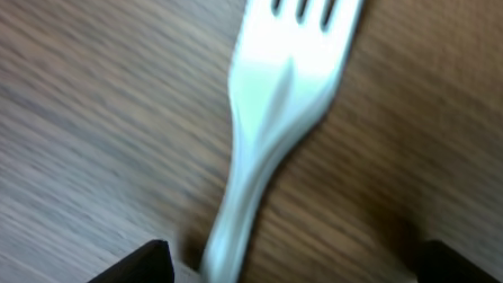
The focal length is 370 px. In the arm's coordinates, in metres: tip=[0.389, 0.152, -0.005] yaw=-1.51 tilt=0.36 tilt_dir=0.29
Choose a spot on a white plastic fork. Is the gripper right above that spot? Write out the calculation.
White plastic fork: pixel (292, 49)
Where the gripper would land: (297, 246)
Offset right in the image ≈ -0.002 m
Offset up in the image ≈ 0.054 m
Image right, in the arm's axes = (cos(yaw), sin(yaw)) = (cos(-1.51), sin(-1.51)) = (0.061, -0.998)
Image up, in the arm's axes = (-sin(yaw), cos(yaw)) = (0.998, 0.061)
Move = offset right × image right + offset up × image up = -0.002 × (0.061, -0.998) + 0.054 × (0.998, 0.061) = (0.054, 0.005) m
Goal = tip + move = (0.389, 0.152) + (0.054, 0.005) = (0.443, 0.157) m
Distance to move = √(0.054² + 0.005²) = 0.054 m
Lined up (within 0.02 m)? 0.054 ≥ 0.02, so no
